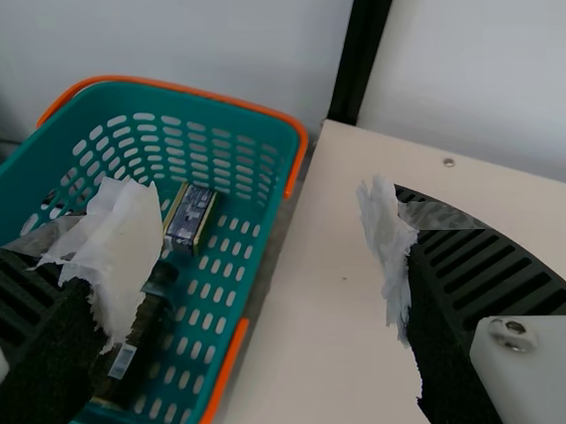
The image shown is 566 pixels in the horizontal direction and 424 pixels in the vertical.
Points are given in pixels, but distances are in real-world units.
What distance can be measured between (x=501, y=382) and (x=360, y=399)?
316mm

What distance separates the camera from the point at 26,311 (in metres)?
0.081

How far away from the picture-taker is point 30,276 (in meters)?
0.088

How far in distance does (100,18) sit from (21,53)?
19.2cm

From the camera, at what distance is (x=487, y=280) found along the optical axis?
8.2cm

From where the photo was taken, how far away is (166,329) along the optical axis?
1.599 ft

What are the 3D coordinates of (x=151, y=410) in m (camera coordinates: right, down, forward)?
(-0.146, 0.222, 0.443)

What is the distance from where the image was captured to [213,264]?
0.541m

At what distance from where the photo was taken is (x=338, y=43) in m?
0.461

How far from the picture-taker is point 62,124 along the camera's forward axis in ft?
1.412

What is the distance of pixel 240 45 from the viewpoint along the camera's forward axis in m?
0.505

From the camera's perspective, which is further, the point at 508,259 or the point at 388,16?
the point at 388,16

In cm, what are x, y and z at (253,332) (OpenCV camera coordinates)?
(-2.7, 11.3, 36.7)

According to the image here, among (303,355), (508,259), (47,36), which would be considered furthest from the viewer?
(47,36)

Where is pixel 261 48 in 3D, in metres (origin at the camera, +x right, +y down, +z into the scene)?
(-0.028, -0.215, 0.500)

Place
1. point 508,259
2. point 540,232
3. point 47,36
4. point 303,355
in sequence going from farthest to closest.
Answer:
point 47,36 > point 540,232 > point 303,355 > point 508,259

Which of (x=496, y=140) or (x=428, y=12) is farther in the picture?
(x=496, y=140)

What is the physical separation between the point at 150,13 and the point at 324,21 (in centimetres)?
23.3

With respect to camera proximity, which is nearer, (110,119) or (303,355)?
(303,355)

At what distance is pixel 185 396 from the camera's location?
0.454 m

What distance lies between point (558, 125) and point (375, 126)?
0.747 feet

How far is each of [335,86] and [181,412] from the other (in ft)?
1.382

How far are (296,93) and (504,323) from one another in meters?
0.506
